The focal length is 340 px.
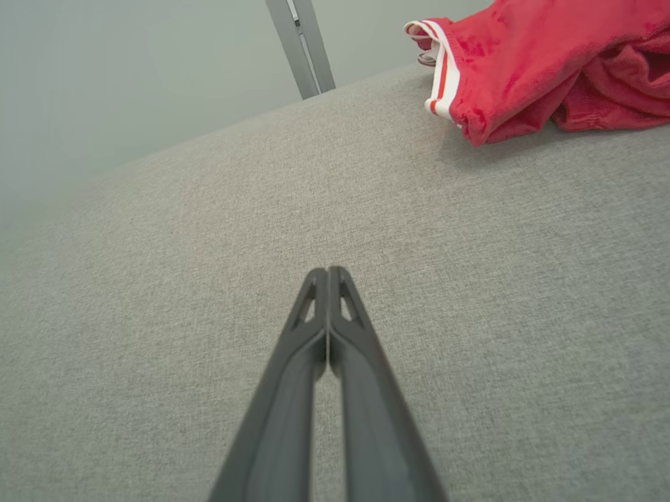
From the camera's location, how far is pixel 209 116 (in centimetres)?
72.6

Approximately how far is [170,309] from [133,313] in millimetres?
32

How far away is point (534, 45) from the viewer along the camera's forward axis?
0.672 feet

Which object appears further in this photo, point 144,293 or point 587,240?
point 144,293

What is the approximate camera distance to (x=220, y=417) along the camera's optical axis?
17.1cm

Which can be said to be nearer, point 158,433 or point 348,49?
point 158,433

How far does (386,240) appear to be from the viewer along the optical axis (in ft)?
0.689

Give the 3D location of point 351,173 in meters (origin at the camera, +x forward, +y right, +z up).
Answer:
(0.261, 0.012, 0.058)

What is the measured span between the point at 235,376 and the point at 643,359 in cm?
18.3

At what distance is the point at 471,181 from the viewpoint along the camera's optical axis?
0.223 meters

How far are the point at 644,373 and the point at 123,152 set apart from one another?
925mm

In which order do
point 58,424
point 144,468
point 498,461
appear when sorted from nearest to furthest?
1. point 498,461
2. point 144,468
3. point 58,424

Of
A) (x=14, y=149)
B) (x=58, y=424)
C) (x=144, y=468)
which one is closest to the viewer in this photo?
(x=144, y=468)

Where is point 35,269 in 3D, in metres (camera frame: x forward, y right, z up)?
(0.317, -0.297, -0.018)

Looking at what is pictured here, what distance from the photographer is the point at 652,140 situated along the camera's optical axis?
0.669 feet

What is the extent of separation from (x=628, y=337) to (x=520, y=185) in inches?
3.90

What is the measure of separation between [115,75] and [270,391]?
81.9 cm

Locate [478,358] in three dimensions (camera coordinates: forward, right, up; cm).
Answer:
(15.7, 6.4, -4.8)

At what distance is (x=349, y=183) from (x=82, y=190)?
394mm

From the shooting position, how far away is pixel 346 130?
313 mm

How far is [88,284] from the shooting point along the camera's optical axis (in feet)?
0.883

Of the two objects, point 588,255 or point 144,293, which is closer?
point 588,255

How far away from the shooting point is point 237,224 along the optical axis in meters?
0.261
